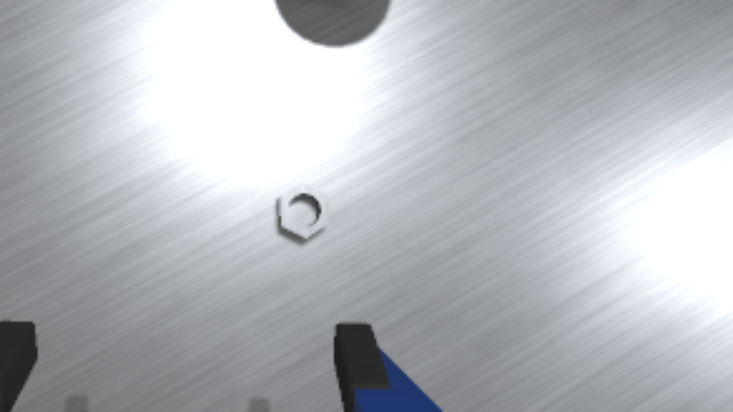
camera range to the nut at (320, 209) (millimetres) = 221
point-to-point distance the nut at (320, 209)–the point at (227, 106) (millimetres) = 48
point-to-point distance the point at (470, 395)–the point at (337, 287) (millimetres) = 57
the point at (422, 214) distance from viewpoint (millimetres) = 236
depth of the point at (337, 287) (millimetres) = 228
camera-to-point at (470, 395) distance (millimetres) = 236
